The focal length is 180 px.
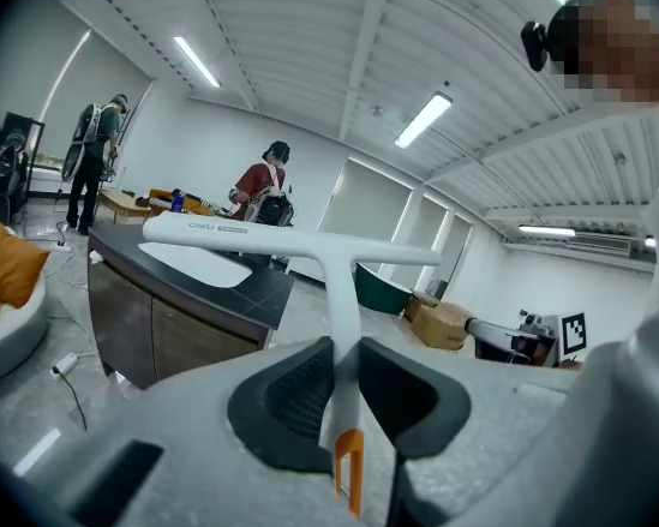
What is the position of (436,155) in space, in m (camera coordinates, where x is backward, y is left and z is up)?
(-2.537, -1.852, 1.889)

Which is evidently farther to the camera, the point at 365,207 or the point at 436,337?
the point at 365,207

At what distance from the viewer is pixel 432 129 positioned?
1.776 m

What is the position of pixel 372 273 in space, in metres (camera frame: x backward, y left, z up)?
(-3.149, -0.762, -0.175)

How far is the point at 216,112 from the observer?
9.617 feet

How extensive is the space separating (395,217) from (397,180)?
83.4 centimetres

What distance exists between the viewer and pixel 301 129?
3.155 metres

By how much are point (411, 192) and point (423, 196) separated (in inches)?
12.26

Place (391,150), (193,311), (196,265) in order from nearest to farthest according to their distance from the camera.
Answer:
1. (193,311)
2. (196,265)
3. (391,150)

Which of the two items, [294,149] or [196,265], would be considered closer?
[196,265]

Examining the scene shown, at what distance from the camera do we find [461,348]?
2657mm

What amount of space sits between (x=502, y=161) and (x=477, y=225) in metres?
2.488

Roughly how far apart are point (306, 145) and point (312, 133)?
0.296 m

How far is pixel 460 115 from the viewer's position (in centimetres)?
144.2

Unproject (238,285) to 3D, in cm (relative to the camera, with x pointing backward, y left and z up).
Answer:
(-63.2, 33.2, -8.1)

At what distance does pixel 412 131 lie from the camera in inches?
70.81

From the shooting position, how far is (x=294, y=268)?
3112 mm

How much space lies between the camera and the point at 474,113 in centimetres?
128.0

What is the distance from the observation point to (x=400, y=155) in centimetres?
311.4

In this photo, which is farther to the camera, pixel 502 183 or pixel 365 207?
pixel 365 207

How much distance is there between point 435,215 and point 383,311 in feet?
8.507

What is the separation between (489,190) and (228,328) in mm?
4334

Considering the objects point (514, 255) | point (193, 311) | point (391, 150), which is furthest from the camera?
point (514, 255)
